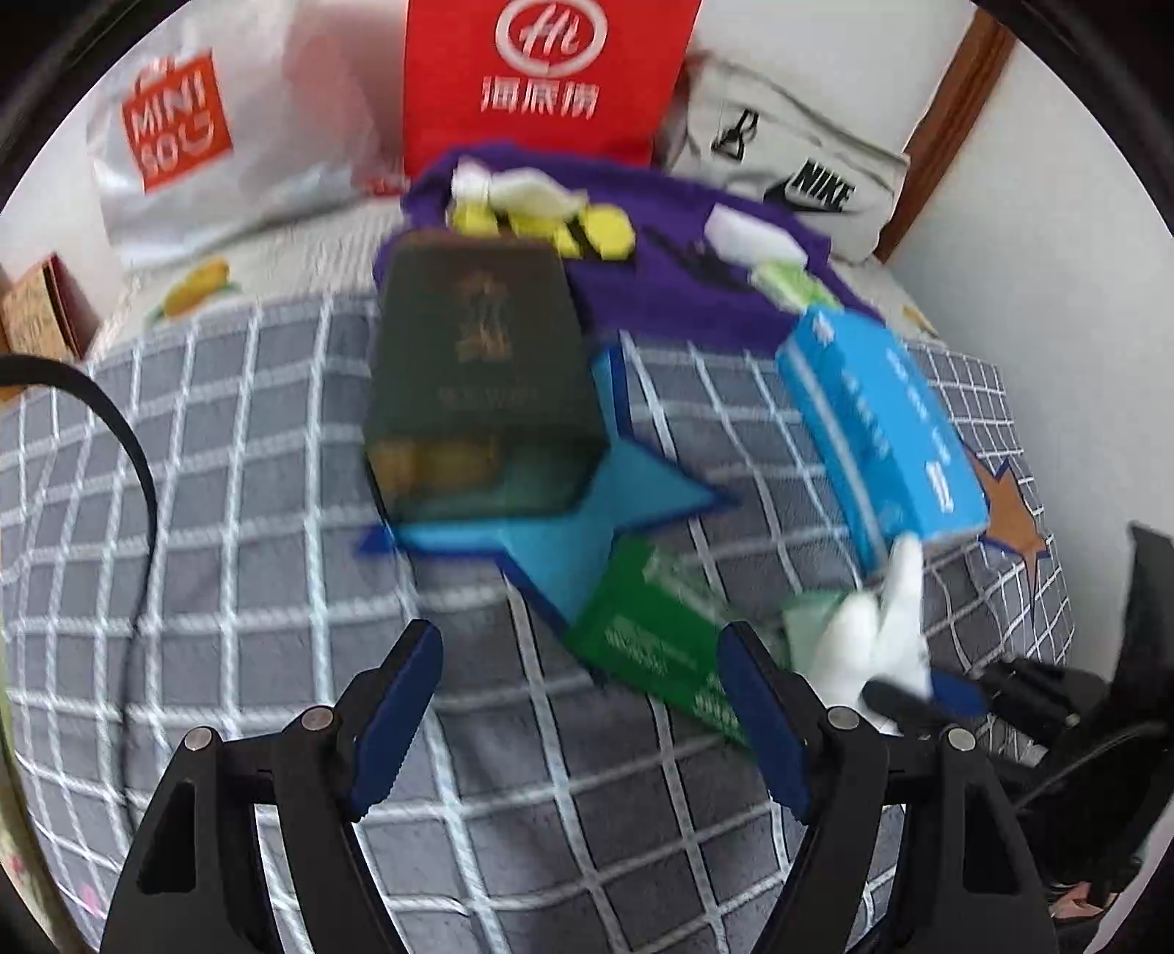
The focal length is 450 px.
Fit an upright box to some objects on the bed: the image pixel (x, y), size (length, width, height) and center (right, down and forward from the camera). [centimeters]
dark green box: [484, 403], [11.2, 7.3, 6.2], [-4.6, -4.3, 17.7] cm

